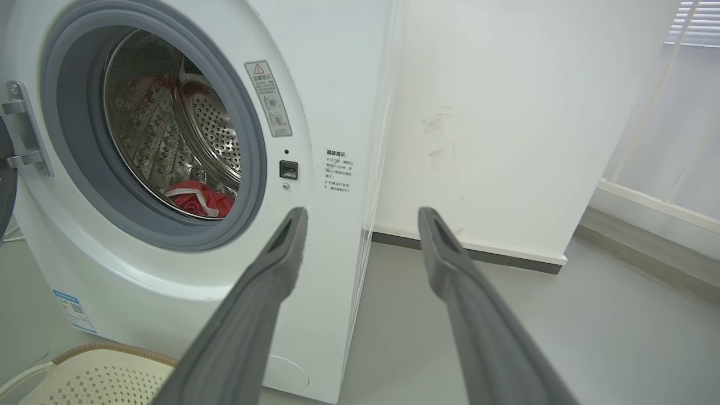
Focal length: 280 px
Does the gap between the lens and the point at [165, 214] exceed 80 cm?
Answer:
no
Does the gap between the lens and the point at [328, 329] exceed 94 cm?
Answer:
no
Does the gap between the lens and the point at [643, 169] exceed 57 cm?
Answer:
yes
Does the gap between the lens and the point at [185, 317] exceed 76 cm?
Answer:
no
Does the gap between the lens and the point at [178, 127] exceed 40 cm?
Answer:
yes
